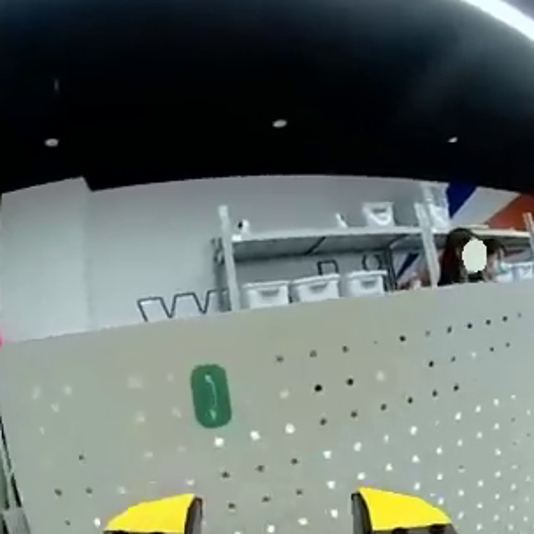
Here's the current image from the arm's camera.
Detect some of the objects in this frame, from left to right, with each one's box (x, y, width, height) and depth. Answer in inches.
- green oval object: [190, 365, 42, 64]; 10.0 in
- white storage bin: [244, 281, 46, 28]; 88.6 in
- white storage bin: [292, 274, 49, 28]; 93.0 in
- white storage bin: [344, 271, 41, 26]; 98.0 in
- white storage bin: [362, 202, 33, 26]; 105.8 in
- white storage bin: [427, 204, 24, 28]; 107.2 in

